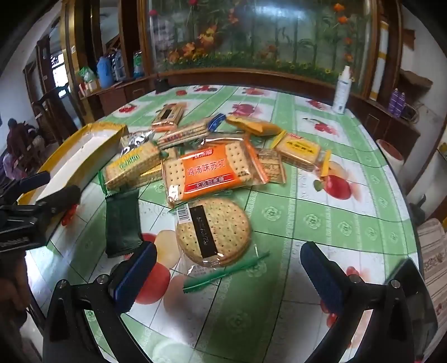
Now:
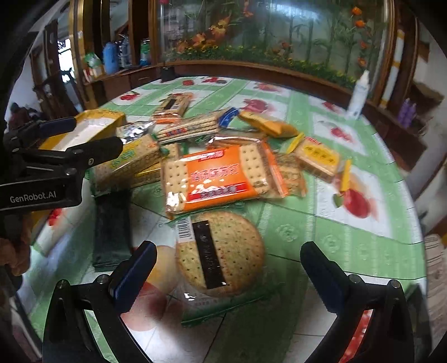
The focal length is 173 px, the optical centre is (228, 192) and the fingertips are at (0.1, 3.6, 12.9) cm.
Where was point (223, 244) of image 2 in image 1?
[215, 223]
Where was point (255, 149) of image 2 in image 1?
[238, 146]
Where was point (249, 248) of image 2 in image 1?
[236, 224]
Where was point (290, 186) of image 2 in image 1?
[272, 175]
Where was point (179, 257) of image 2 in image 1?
[179, 235]
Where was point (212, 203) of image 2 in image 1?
[205, 192]
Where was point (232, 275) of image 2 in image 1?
[223, 246]
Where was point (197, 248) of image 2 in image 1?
[194, 227]
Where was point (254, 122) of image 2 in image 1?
[239, 124]
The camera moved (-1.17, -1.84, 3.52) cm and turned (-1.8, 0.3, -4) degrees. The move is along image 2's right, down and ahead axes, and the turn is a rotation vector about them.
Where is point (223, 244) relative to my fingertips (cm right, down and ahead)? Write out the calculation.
Match in image 1: (215, 223)
Lens distortion: small
With the camera's turn undone = (215, 223) rotated by (1.8, -0.3, 4) degrees = (212, 216)
Shift in y = 216 - 244 = -28 px
Pixels from centre = 216 - 192 = 24 px
Depth = (focal length × move down - pixels from centre × move ahead) / shift = (173 × (-1.84) - 24 × 3.52) / (-28) = (-318.32 - 84.48) / (-28) = -402.8 / (-28) = 14.4 cm
Right of the camera ≈ -0.4 cm
Down from the camera ≈ 4.5 cm
Offset = (right, down, depth) - fingertips = (-0.4, 4.5, 14.4) - (0.1, 3.6, 12.9) = (-0.5, 0.9, 1.5) cm
Is that point where the fingertips would close? maybe
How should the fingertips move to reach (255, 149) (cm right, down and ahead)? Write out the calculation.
Match in image 1: (238, 146)
Lens distortion: small
With the camera's turn undone = (238, 146) rotated by (1.8, -0.3, 4) degrees = (241, 141)
Shift in x = 241 - 255 = -14 px
Pixels from centre = 241 - 228 = 13 px
Depth = (focal length × move right - pixels from centre × move ahead) / shift = (173 × (-1.17) - 13 × 3.52) / (-14) = (-202.41 - 45.76) / (-14) = -248.17 / (-14) = 17.7 cm
Right of the camera ≈ 2.9 cm
Down from the camera ≈ -4.5 cm
Offset = (right, down, depth) - fingertips = (2.9, -4.5, 17.7) - (0.1, 3.6, 12.9) = (2.8, -8.1, 4.8) cm
Is that point where the fingertips would close? no
